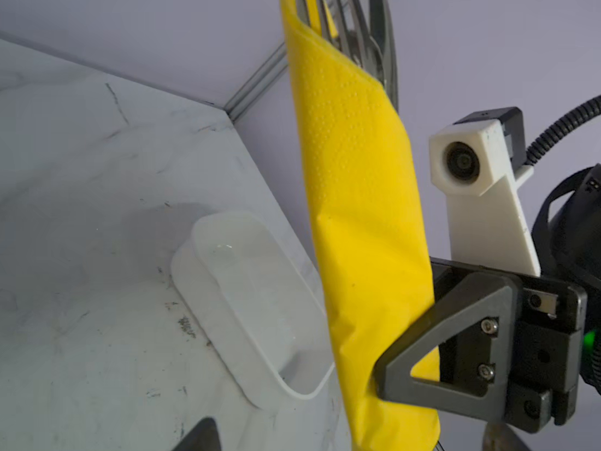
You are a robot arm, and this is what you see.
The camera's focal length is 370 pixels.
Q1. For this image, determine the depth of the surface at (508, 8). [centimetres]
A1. 60.4 cm from the camera.

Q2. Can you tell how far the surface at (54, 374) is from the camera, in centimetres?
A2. Close to 33.4 cm.

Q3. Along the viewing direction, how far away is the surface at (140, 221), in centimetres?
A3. I'd estimate 49.2 cm.

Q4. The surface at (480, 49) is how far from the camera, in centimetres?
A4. The camera is 63.3 cm from the surface at (480, 49).

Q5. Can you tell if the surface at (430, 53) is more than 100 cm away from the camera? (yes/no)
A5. No

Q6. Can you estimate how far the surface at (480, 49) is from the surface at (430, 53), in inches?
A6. My estimate is 3.6 in.

